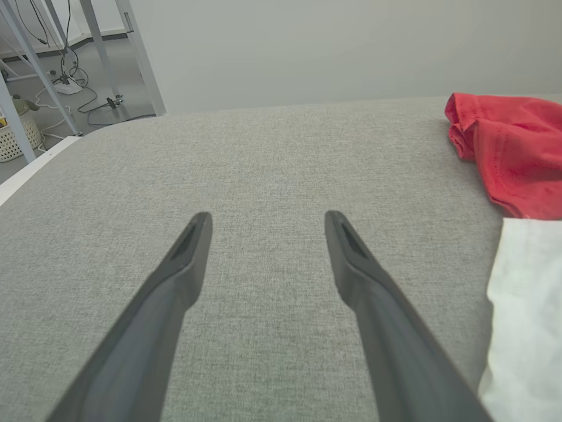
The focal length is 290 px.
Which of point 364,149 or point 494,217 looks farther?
point 364,149

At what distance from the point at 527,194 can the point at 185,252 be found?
22.2 centimetres

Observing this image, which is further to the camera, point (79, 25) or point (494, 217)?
point (79, 25)

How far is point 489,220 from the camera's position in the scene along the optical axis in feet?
0.65

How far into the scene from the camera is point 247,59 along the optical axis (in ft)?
1.81

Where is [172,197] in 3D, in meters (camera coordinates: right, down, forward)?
(-0.093, -0.011, 0.238)

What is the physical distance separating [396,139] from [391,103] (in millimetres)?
104

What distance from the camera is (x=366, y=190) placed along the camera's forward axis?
0.23 meters

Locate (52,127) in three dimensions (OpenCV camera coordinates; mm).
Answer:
(-1038, -381, 1182)

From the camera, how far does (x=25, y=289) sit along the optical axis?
0.18 meters

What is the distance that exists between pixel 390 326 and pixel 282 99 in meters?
0.60

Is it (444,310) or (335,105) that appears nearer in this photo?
(444,310)

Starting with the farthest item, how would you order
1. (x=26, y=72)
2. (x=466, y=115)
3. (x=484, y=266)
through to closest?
(x=26, y=72), (x=466, y=115), (x=484, y=266)

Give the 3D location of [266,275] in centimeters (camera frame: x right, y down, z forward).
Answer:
(-0.9, 4.0, 17.9)

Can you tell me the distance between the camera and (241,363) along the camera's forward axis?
146mm

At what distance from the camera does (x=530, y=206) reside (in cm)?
18.8

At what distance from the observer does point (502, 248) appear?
0.584 feet

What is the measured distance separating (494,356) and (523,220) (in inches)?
3.51

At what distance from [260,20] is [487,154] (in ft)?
1.50

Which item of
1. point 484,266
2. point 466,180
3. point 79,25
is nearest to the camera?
point 484,266

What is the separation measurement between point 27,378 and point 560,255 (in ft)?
1.03

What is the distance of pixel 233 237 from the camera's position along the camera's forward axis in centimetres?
20.2

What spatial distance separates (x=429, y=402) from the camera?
0.05 meters
